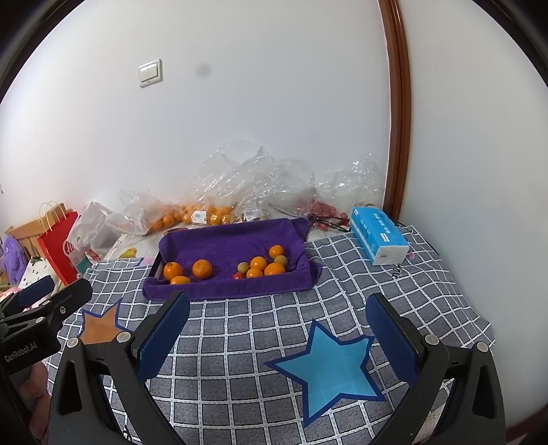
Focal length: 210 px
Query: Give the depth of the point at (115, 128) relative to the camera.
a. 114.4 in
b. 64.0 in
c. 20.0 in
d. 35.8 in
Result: c.
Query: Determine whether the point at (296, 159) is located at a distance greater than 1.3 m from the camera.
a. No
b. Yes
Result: a.
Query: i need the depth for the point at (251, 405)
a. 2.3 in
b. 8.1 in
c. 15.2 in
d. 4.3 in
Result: b.
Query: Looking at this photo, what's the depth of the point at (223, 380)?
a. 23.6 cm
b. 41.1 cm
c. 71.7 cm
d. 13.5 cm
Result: a.
